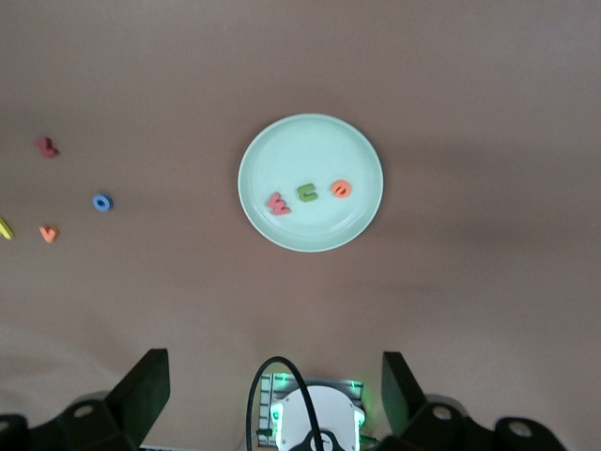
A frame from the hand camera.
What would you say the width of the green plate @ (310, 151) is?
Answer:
20 cm
